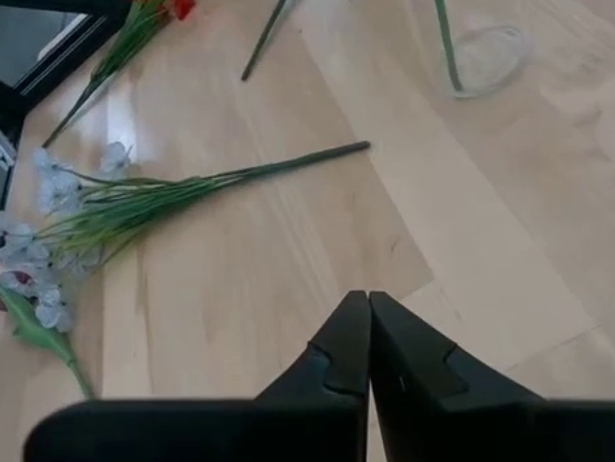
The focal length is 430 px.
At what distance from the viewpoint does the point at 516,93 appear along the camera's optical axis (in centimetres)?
22.0

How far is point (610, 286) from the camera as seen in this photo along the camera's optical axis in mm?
161

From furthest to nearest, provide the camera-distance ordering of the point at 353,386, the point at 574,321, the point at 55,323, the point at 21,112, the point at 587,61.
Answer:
the point at 21,112 > the point at 55,323 > the point at 587,61 > the point at 574,321 > the point at 353,386

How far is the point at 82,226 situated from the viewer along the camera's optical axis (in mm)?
354

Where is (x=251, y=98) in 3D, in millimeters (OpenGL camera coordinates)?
(-45, 107, -354)

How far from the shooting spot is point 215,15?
460mm

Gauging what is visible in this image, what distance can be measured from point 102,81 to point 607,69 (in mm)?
536

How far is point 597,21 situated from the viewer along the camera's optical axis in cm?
21.2

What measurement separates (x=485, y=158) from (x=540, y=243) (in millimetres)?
54

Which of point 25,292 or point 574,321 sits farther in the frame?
point 25,292

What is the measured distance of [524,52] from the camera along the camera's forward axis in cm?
22.9

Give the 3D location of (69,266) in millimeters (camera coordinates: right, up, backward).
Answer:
(-195, -29, -363)

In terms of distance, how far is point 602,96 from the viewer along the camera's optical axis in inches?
7.64

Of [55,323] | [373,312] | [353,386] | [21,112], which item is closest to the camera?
[353,386]

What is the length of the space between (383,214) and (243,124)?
16.2 centimetres

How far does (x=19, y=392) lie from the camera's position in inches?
13.92

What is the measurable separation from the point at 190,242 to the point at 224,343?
0.090m

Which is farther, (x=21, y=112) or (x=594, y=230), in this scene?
(x=21, y=112)

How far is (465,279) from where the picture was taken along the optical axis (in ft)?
0.635

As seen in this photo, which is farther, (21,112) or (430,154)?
(21,112)

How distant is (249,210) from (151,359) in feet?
0.380

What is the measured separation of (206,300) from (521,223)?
19.2 cm

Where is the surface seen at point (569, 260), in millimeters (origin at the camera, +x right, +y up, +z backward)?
(109, -12, -173)
